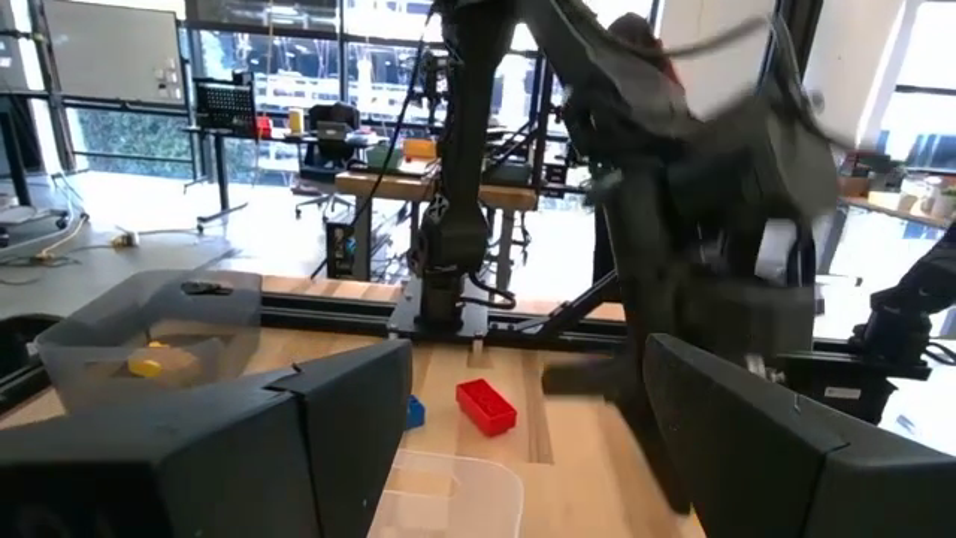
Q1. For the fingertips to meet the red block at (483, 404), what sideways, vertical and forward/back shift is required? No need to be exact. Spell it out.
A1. One centimetre to the left, twenty-three centimetres down, thirty-one centimetres forward.

